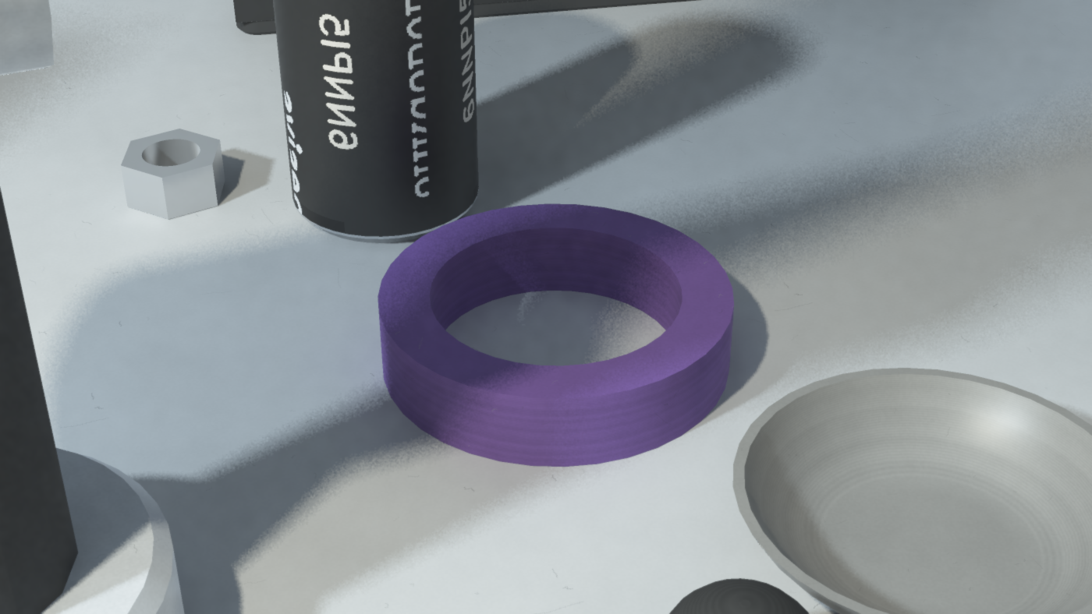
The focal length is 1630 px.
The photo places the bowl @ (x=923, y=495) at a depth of 44.4 cm.
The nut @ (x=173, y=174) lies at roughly 56.8 cm from the camera.
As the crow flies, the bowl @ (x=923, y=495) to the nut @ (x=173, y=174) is 28.0 cm.
